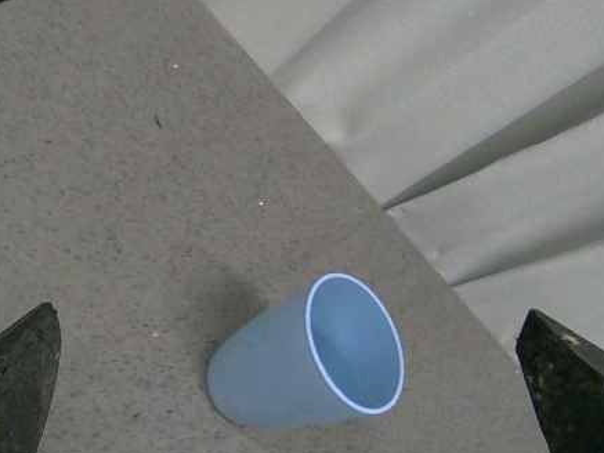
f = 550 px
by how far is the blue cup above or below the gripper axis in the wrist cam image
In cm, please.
down 12.2
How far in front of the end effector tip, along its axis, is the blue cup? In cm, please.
12.4
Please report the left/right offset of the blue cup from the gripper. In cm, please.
right 3.1
